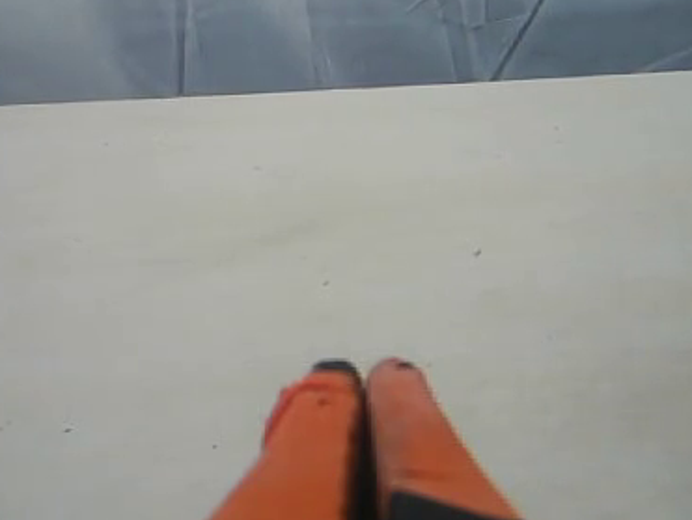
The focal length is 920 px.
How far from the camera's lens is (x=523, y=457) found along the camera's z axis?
383mm

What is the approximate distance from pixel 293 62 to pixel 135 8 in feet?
0.488

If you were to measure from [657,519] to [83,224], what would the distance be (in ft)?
1.178

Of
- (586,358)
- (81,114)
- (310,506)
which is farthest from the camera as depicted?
(81,114)

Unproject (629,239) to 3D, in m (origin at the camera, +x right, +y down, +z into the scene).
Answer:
(0.158, -0.012, 0.512)

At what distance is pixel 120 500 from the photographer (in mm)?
376

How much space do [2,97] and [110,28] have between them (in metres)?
0.119

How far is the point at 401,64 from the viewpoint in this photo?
2.781 ft

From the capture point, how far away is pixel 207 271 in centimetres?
50.6

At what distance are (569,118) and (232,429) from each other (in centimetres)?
36.2

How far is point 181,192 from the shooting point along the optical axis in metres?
0.581

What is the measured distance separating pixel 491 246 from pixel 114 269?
209 mm

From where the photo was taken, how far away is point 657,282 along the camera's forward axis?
47.8 centimetres

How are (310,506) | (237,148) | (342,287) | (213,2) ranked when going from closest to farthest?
1. (310,506)
2. (342,287)
3. (237,148)
4. (213,2)

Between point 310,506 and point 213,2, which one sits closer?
point 310,506

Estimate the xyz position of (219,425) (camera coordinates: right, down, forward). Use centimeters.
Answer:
(-5.5, 7.1, 40.7)

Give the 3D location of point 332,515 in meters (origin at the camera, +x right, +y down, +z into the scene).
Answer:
(-0.001, 0.022, 0.083)

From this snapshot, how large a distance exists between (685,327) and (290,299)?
7.71 inches

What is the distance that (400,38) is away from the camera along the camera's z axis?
32.82 inches

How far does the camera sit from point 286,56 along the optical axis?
838 mm

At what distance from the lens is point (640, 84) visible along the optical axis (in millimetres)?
689

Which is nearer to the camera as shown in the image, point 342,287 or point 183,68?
point 342,287

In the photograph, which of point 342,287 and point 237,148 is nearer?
point 342,287
